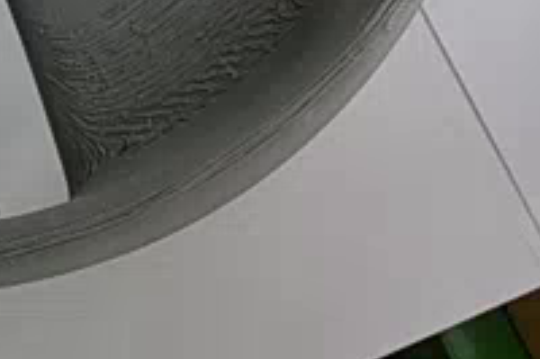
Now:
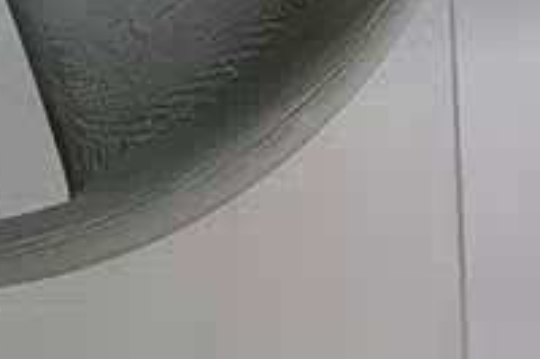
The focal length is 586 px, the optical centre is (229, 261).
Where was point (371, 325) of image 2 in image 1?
[446, 225]
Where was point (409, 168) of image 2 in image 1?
[420, 92]
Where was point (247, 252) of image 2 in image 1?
[318, 210]
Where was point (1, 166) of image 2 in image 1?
hidden
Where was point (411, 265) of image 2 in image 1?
[456, 164]
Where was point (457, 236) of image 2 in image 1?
[481, 127]
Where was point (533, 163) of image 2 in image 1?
[512, 51]
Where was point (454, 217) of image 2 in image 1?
[472, 114]
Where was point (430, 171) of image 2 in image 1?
[438, 88]
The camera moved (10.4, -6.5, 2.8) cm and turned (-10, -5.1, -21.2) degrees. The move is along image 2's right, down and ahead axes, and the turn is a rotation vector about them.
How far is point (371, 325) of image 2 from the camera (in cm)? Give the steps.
In image 1: (446, 225)
Lens distortion: small
Corrected for the turn = (446, 225) rotated by (10, 5.1, 21.2) degrees = (528, 215)
Shift in x = 528 - 371 = 157 px
Pixels from centre = 528 - 229 = 299 px
Depth = (focal length · move right - pixels from centre · move ahead) / shift = (586 · 10.4 - 299 · 2.8) / 157 = (6094.4 - 837.2) / 157 = 5257.2 / 157 = 33.5 cm
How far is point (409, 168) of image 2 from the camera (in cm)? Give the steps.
In image 1: (420, 92)
Lens distortion: small
Corrected for the turn = (420, 92) rotated by (10, 5.1, 21.2) degrees = (565, 69)
Shift in x = 565 - 409 = 156 px
Pixels from centre = 565 - 229 = 336 px
Depth = (focal length · move right - pixels from centre · move ahead) / shift = (586 · 10.4 - 336 · 2.8) / 156 = (6094.4 - 940.8) / 156 = 5153.6 / 156 = 33.0 cm
